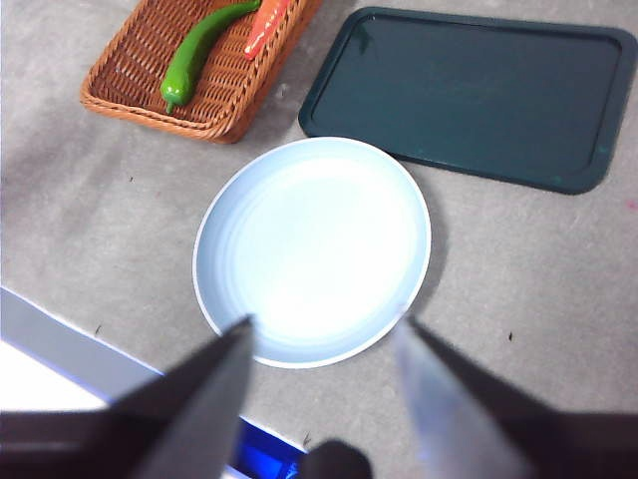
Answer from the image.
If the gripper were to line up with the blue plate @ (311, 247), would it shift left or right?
The blue plate lies to the gripper's left.
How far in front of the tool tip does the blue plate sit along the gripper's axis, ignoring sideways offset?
Ignoring sideways offset, the blue plate is ahead of the fingertips along the tool axis by 252 millimeters.
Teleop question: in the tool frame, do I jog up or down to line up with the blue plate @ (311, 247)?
For pointing at the blue plate @ (311, 247), the required vertical shift in the gripper frame is down.
